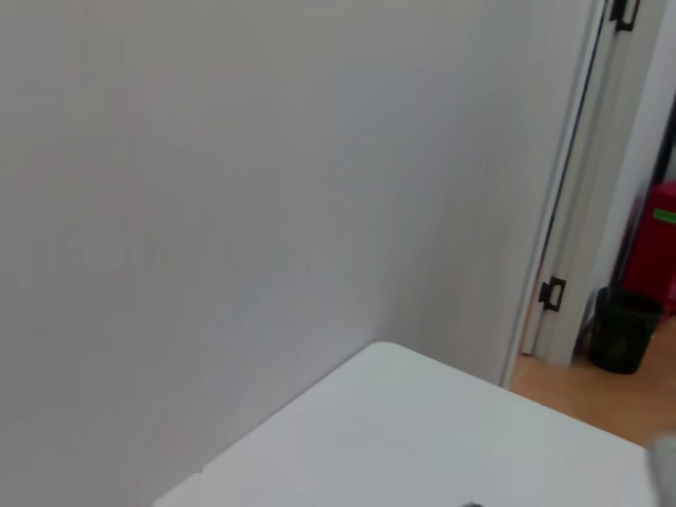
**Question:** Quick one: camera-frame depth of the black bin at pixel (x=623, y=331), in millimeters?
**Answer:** 2222

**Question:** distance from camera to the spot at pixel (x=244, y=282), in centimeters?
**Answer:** 54.1

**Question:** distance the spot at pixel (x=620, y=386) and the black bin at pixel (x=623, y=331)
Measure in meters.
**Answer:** 0.186

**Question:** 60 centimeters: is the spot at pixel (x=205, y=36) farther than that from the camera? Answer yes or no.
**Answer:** No.

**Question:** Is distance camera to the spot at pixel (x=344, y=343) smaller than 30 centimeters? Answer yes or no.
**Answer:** No.

